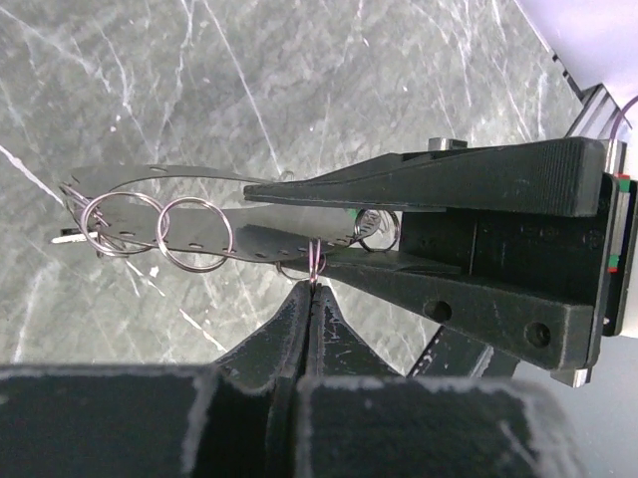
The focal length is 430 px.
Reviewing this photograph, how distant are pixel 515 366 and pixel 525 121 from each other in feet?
1.057

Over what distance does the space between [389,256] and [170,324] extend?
9.50 inches

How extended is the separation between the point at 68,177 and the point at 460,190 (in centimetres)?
31.5

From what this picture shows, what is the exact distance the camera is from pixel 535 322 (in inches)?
5.00

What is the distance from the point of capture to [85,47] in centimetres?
35.6

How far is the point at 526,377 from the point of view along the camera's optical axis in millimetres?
514

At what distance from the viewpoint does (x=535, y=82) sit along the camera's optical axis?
1.939 feet

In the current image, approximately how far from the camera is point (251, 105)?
410mm

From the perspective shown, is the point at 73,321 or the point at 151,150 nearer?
the point at 73,321

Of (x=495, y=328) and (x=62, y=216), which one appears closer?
(x=495, y=328)

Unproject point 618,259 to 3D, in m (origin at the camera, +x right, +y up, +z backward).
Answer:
(0.091, -0.006, -0.126)

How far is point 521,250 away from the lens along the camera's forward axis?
0.147 m

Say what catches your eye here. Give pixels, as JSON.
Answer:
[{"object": "small split ring", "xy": [314, 264]}]

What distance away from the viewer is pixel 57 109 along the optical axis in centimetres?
34.2

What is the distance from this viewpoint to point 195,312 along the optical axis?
369 mm

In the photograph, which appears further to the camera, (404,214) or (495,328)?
(404,214)

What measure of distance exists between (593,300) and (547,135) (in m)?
0.548

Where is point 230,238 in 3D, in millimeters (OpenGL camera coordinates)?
(-35, 0, -172)
